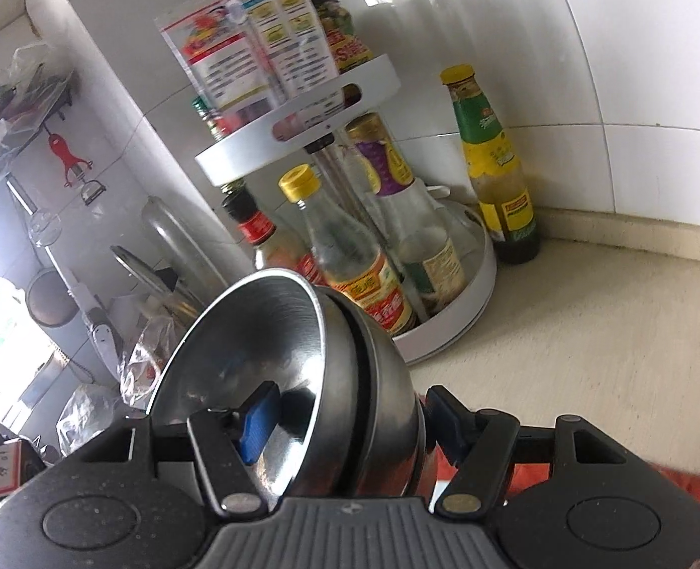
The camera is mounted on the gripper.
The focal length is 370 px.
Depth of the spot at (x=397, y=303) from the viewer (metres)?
0.384 metres
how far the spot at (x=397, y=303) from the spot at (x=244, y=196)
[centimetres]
19.2 centimetres
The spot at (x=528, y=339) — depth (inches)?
14.7 inches
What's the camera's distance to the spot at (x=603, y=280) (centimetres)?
37.1 centimetres
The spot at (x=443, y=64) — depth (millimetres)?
404 millimetres
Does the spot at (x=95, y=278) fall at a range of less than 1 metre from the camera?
yes
